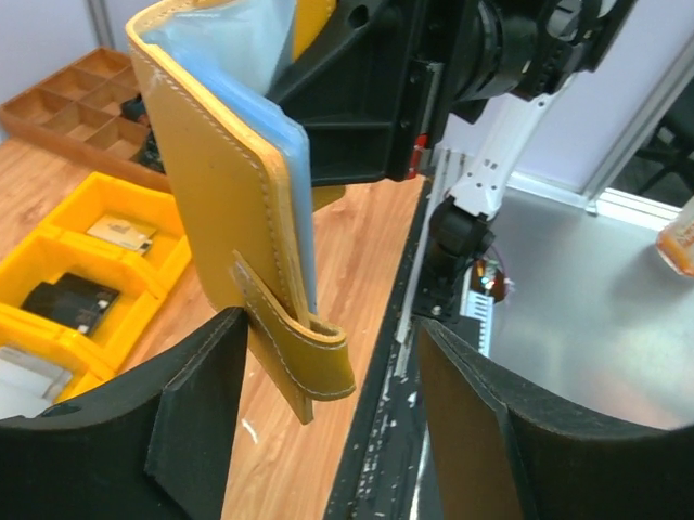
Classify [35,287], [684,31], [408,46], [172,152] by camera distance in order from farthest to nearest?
[684,31], [35,287], [408,46], [172,152]

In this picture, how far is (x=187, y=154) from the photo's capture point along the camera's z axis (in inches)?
4.81

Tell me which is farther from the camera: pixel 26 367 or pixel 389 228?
pixel 389 228

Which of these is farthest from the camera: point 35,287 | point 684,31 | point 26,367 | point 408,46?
point 684,31

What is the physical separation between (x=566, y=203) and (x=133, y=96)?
2.743 feet

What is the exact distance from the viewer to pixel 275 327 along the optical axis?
4.84 inches

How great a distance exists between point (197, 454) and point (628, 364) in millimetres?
744

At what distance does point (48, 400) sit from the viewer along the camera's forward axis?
1.678 feet

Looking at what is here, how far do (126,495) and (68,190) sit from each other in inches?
31.50

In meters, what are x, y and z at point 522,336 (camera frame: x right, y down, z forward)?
(0.255, 0.112, 0.688)

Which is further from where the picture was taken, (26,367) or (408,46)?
(26,367)

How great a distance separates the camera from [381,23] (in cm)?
17.0

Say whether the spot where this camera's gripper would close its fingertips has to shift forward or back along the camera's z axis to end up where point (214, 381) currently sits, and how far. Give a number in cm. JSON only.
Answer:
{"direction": "back", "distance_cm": 4.2}

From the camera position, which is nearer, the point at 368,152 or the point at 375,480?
the point at 368,152

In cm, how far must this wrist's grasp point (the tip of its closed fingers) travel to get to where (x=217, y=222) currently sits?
4.8

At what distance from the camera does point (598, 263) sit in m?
0.809

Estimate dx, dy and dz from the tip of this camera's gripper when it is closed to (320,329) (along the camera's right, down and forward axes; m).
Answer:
(-0.002, -0.002, -0.029)

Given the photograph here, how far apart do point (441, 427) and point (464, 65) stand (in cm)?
15.9

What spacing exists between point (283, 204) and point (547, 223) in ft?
2.786

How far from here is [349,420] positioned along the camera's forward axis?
56.8 centimetres

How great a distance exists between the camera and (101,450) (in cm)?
5.5

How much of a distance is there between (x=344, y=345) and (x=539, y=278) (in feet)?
2.361

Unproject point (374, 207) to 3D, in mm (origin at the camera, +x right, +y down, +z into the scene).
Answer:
(47, -90, 811)

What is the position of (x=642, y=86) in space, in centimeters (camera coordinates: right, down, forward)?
(47.1, -27.8, 75.5)

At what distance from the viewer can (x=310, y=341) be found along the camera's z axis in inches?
4.54

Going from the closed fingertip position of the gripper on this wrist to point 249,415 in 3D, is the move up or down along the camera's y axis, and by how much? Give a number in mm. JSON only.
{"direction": "down", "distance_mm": 166}

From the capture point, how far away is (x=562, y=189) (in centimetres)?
91.8
